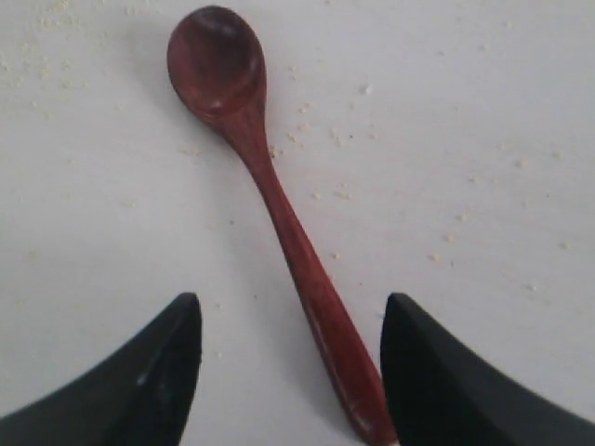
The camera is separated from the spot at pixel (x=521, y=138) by 0.19 metres.
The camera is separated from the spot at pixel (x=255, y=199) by 0.19 metres.
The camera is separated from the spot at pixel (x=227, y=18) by 0.20 metres.
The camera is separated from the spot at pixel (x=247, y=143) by 0.19 metres.
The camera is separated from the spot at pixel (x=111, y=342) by 0.17 metres.
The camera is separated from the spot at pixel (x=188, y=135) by 0.20 metres.
